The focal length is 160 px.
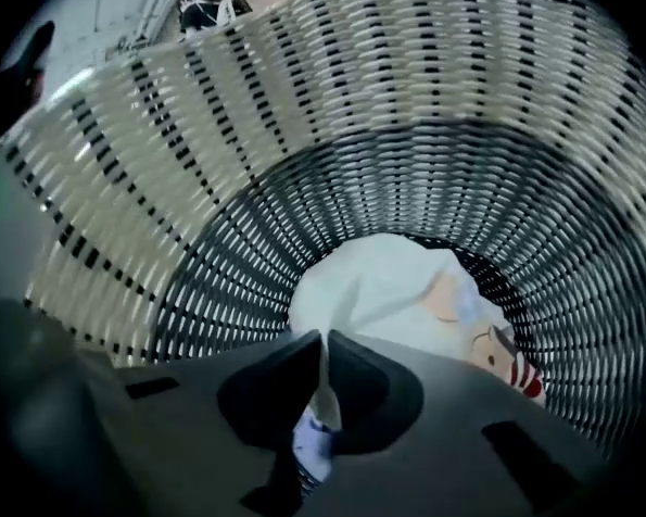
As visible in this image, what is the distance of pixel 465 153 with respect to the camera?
0.115m

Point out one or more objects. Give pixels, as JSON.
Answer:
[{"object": "laundry basket", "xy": [409, 120]}, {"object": "white garment", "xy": [382, 287]}]

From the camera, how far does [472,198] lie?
141mm

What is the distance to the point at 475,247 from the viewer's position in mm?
174

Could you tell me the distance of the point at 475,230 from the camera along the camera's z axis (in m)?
0.162
